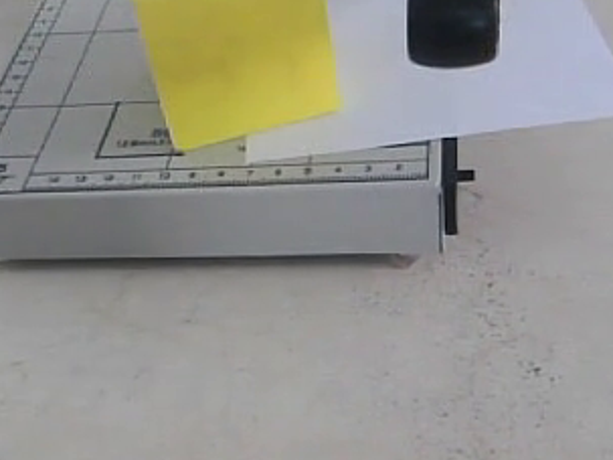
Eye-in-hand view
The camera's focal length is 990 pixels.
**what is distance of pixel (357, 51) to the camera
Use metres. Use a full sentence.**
From the viewpoint of this photo, pixel (357, 51) is 0.380 m away.

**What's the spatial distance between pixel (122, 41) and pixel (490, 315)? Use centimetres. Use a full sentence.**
From pixel (122, 41) to pixel (490, 315) it is 19.1 cm.

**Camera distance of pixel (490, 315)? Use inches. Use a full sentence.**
The camera sees pixel (490, 315) at a depth of 12.9 in.

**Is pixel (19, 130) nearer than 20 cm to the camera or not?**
no

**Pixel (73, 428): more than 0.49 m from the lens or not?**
no

